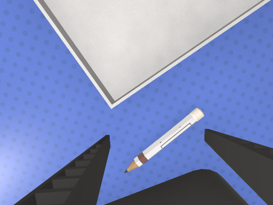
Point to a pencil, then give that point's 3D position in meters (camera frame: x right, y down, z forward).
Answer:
(166, 138), at (0.026, 0.032, 0.140)

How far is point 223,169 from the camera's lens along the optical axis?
157 mm

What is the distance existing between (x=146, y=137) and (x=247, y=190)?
0.12 m

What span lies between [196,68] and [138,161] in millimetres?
96

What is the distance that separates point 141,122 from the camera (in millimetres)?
147

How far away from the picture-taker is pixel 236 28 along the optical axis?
0.458ft

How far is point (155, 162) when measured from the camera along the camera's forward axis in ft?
0.50

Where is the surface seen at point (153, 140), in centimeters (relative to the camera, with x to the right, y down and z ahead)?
(1.6, 3.6, 15.0)

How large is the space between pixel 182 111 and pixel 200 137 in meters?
0.03

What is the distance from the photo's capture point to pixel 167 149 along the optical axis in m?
0.15

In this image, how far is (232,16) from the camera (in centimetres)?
13.5

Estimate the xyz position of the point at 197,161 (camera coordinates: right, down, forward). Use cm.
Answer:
(5.9, 5.7, 15.4)

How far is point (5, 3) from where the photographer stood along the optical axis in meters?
0.13

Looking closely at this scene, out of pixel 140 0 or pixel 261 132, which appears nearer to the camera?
pixel 140 0

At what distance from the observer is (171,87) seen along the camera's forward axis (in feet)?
0.47

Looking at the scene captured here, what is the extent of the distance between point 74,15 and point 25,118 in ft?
0.32
